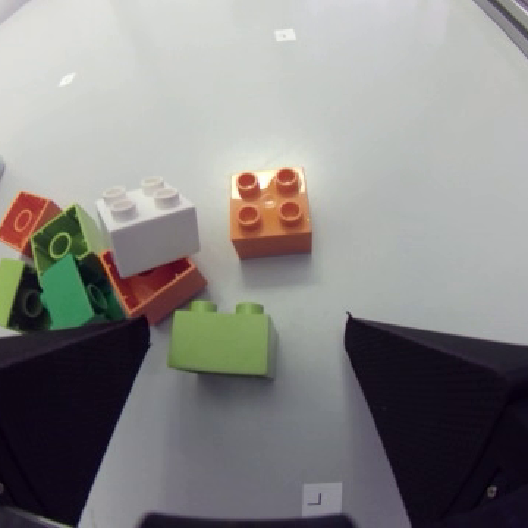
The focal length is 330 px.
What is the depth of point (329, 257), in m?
0.14
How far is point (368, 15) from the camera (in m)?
0.22
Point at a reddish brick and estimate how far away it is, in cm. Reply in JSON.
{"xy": [157, 286], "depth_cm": 12.6}
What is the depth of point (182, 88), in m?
0.20
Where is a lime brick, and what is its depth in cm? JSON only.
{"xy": [223, 341], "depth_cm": 9.8}
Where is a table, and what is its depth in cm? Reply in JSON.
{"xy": [452, 175], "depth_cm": 14.5}
